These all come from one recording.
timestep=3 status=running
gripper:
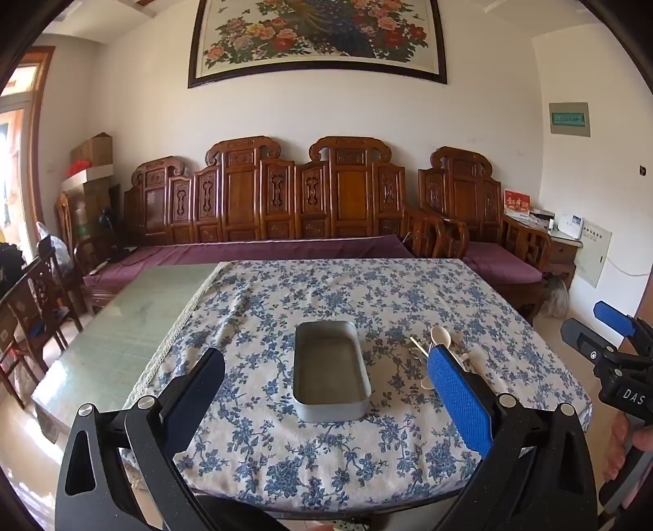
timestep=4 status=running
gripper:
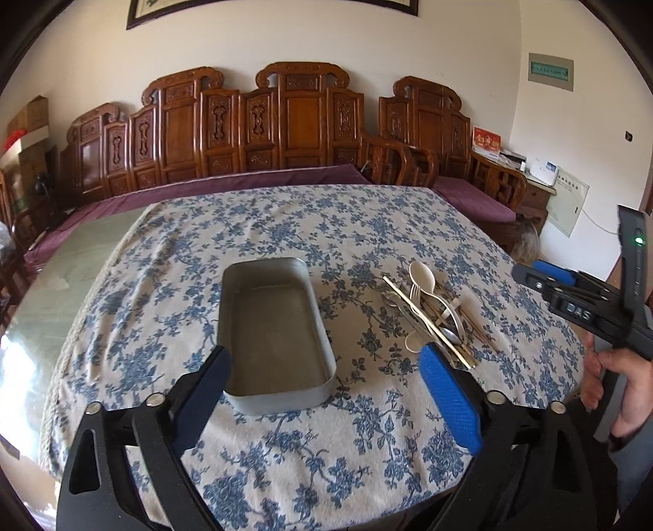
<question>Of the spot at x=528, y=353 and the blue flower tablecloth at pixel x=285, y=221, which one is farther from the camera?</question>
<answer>Checking the blue flower tablecloth at pixel x=285, y=221 against the spot at x=528, y=353, the farther from the camera turns out to be the blue flower tablecloth at pixel x=285, y=221.</answer>
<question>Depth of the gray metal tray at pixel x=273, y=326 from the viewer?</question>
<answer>Relative to the camera, the gray metal tray at pixel x=273, y=326 sits at a depth of 0.34 m.</answer>
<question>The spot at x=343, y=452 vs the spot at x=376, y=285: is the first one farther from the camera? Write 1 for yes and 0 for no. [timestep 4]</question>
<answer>0</answer>
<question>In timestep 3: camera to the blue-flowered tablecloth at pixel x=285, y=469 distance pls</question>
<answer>The blue-flowered tablecloth at pixel x=285, y=469 sits 0.28 m from the camera.</answer>
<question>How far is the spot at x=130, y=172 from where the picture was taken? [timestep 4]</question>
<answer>In camera coordinates, the spot at x=130, y=172 has a depth of 1.07 m.</answer>
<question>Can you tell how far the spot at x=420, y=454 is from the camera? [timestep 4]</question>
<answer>The z-distance from the camera to the spot at x=420, y=454 is 0.21 m.</answer>
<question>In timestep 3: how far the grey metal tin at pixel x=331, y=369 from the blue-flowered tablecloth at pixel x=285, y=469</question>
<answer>Taking depth into account, the grey metal tin at pixel x=331, y=369 and the blue-flowered tablecloth at pixel x=285, y=469 are 0.22 m apart.</answer>
